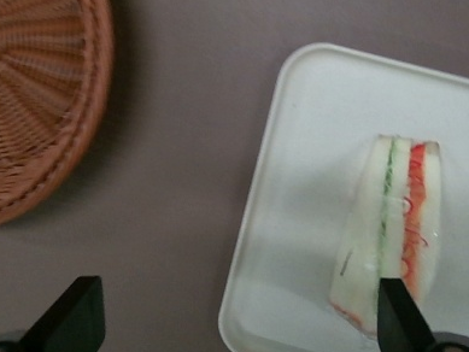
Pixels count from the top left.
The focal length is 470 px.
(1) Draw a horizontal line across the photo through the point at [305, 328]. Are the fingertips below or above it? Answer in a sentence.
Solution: The fingertips appear above the point at [305, 328] in the photo.
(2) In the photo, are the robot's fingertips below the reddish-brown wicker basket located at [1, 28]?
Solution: Yes.
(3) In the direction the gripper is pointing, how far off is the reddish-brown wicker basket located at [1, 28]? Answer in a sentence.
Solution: Looking down the gripper's axis, the fingertips are behind the reddish-brown wicker basket by 22.8 cm.
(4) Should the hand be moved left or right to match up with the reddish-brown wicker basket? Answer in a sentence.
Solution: Horizontally, the reddish-brown wicker basket is offset from the gripper to the left.
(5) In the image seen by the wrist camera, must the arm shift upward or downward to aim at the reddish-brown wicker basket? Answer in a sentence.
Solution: For pointing at the reddish-brown wicker basket, the required shift in the wrist image is up.
